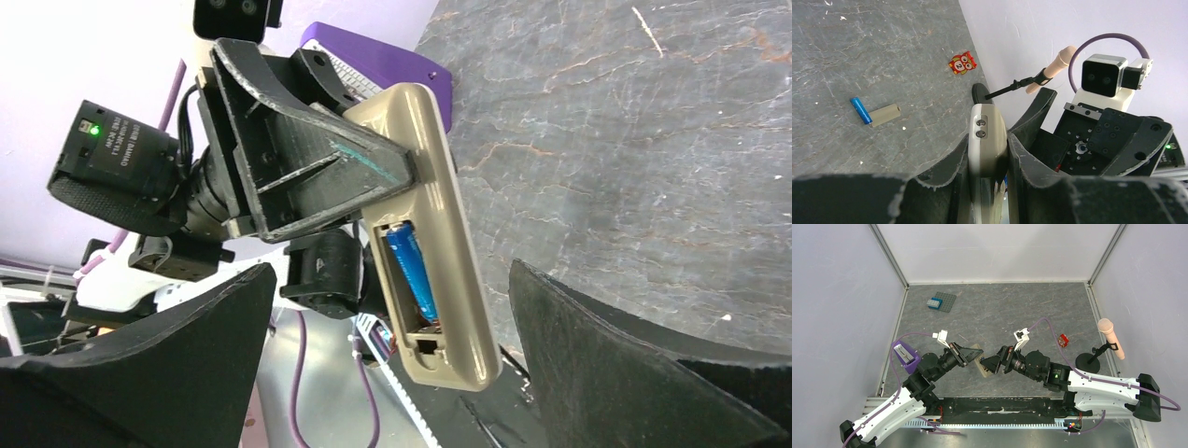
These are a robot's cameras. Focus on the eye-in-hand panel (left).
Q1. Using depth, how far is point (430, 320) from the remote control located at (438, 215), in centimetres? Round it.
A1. approx 5 centimetres

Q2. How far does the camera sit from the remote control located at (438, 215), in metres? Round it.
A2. Estimated at 0.16 metres.

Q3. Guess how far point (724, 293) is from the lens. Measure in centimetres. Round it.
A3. It's 26 centimetres away.

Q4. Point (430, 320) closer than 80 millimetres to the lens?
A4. No.

